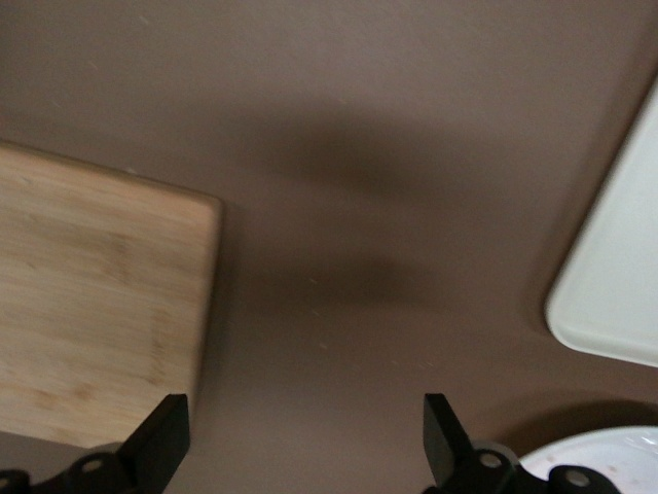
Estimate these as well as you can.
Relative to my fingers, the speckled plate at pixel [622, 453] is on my right.
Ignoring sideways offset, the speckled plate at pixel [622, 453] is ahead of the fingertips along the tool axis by 149 mm.
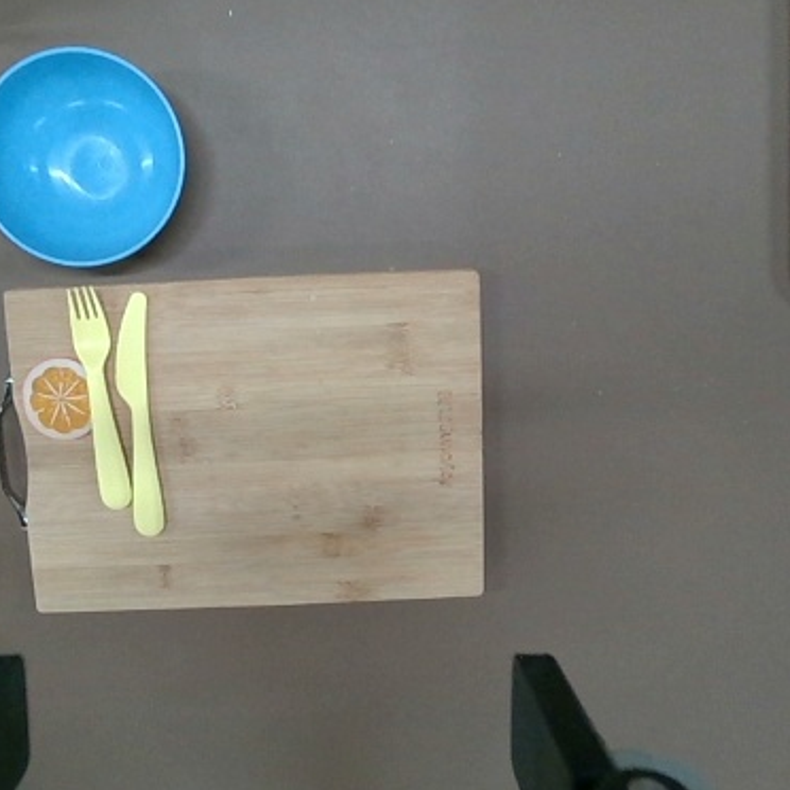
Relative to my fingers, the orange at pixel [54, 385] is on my left.
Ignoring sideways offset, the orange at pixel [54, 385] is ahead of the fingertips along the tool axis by 411 mm.
